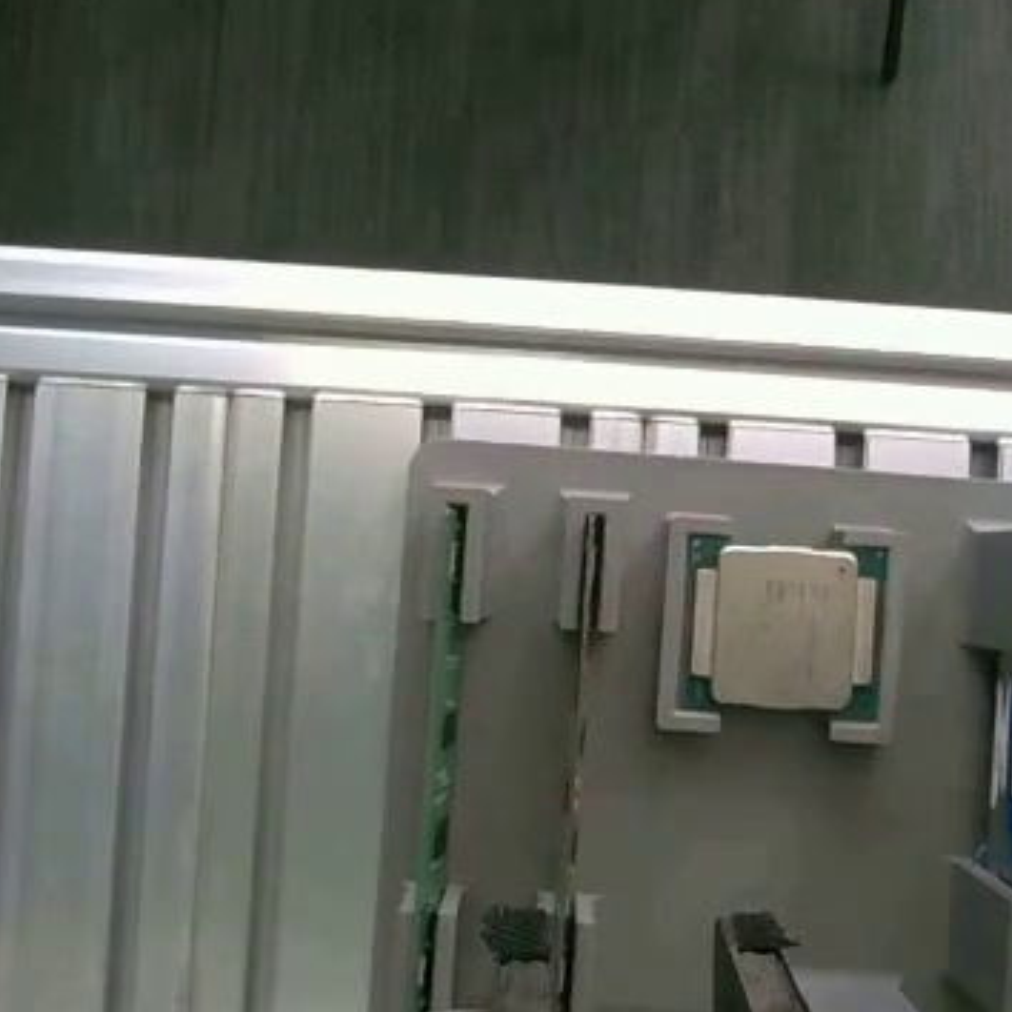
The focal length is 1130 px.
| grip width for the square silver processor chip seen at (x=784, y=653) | 1.5 inches |
